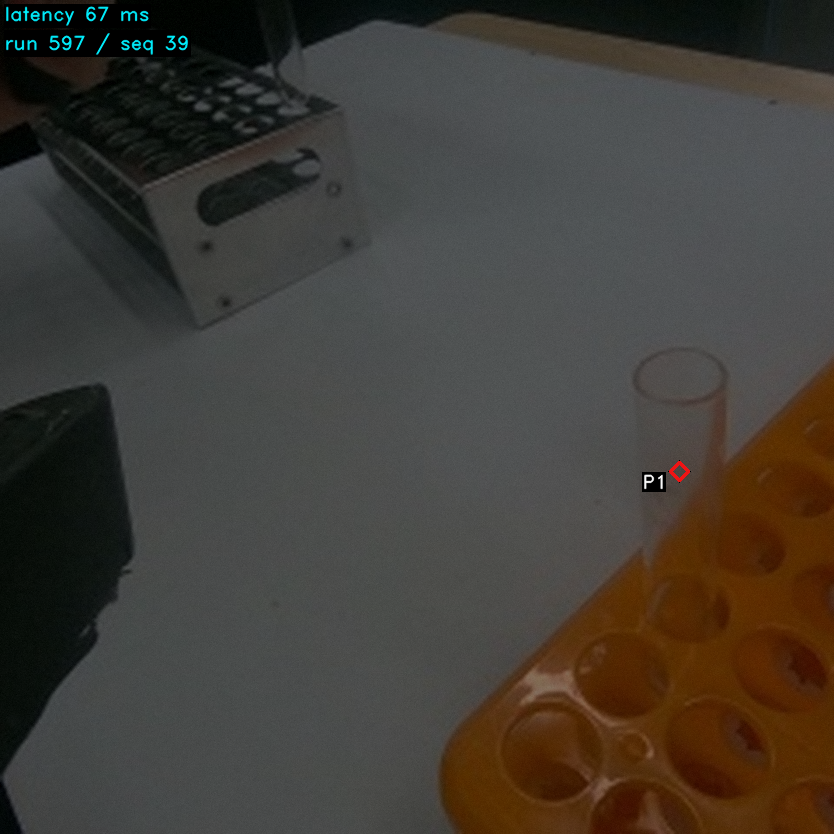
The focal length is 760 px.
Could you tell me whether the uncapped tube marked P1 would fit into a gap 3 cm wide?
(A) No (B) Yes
(B)

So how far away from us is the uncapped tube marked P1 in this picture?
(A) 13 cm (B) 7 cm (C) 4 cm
(A)

